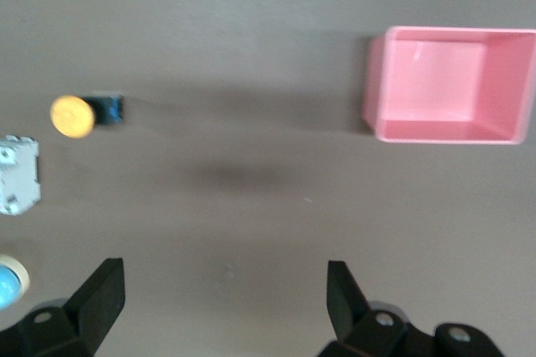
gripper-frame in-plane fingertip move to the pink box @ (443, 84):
Right 23.3 cm; up 10.0 cm.
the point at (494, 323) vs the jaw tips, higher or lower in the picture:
Lower.
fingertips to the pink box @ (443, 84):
35.2 cm.
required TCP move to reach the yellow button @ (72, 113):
Left 15.3 cm; up 7.0 cm; forward 16.3 cm.
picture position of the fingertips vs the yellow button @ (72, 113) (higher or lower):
Lower.
